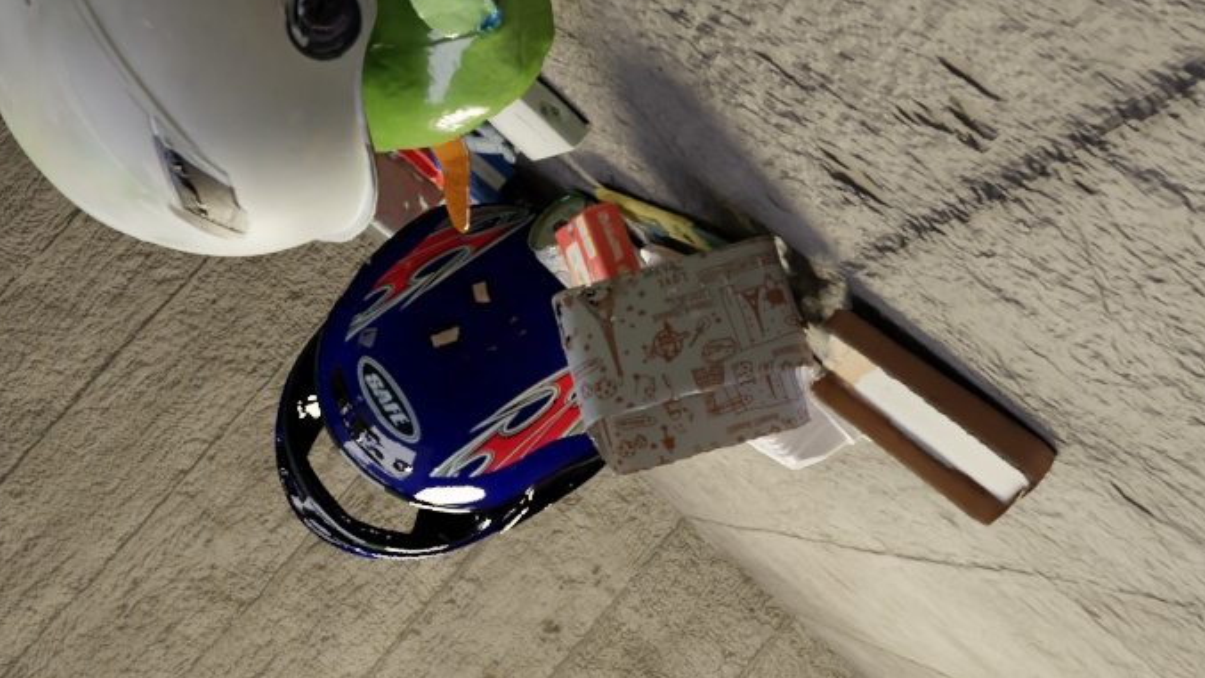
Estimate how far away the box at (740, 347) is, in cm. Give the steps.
Opposite edges: (573, 378), (1056, 453)
Real span across the view ≈ 27.6 cm
Span in the image = √((1056 − 573)² + (453 − 378)²) = 489 px
Focal length ≈ 1630 px
Distance from the camera = focal length × real span ÷ span in the image = 1630 × 27.6 ÷ 489 = 92.0 cm
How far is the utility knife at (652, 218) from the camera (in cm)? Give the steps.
Opposite edges: (591, 193), (726, 244)
Real span across the view ≈ 9.0 cm
Span in the image = √((726 − 591)² + (244 − 193)²) = 144 px
Distance from the camera = focal length × real span ÷ span in the image = 1630 × 9.0 ÷ 144 = 101.9 cm
